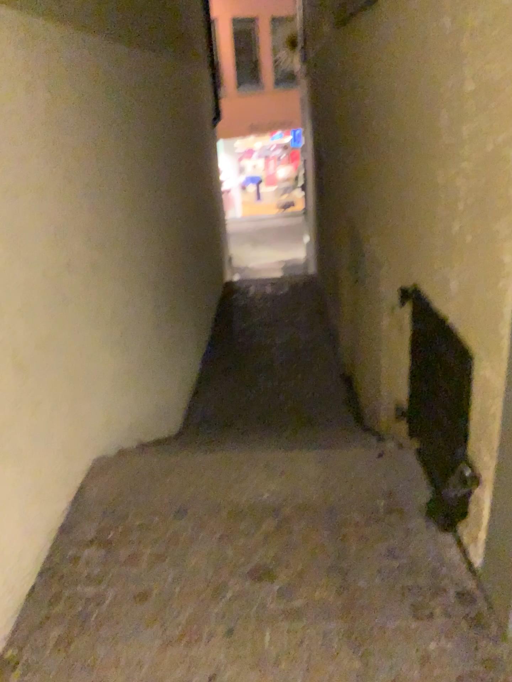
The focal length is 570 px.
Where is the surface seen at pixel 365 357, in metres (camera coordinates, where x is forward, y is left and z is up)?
(3.90, -0.76, -0.16)

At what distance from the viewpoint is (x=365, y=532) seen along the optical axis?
1.86m

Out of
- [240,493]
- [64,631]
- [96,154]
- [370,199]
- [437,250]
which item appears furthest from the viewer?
[370,199]

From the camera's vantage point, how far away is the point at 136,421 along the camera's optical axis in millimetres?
3055

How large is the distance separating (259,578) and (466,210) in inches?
48.4

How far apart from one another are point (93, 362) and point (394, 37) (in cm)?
178

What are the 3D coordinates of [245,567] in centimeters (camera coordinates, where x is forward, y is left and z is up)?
(176, 3, -72)

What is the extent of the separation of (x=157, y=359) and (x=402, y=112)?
207cm

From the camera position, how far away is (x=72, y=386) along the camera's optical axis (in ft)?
7.07

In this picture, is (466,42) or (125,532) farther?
(125,532)

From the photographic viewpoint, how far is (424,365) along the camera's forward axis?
2.17m

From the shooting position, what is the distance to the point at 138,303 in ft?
10.5

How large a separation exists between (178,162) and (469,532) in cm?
389

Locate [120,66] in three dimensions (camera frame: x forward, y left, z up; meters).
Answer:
(3.06, 0.72, 1.44)

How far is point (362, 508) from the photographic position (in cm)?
197

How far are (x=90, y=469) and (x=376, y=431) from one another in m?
1.84

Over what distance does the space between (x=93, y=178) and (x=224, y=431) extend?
167cm

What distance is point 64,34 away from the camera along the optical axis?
2.28 m

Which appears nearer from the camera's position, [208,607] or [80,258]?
[208,607]

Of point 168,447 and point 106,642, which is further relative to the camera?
point 168,447

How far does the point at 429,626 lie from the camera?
1.51 metres

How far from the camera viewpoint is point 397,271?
254 centimetres

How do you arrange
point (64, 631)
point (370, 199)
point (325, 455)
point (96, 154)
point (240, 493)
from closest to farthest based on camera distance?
point (64, 631)
point (240, 493)
point (325, 455)
point (96, 154)
point (370, 199)
